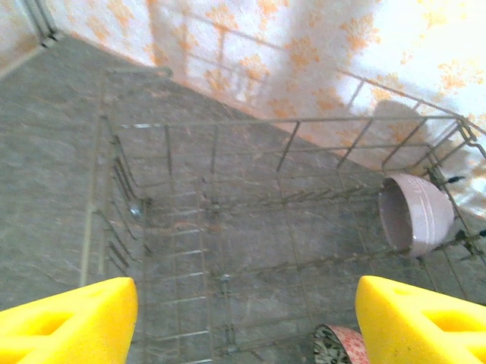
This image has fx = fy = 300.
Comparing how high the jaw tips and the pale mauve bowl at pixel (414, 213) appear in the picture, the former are lower.
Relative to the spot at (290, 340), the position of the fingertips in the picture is higher.
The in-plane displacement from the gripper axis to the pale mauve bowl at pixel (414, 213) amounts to 0.202 m right and 0.119 m down.
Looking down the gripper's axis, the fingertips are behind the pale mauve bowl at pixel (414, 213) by 0.232 m.
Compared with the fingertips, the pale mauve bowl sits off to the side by 0.202 m right.
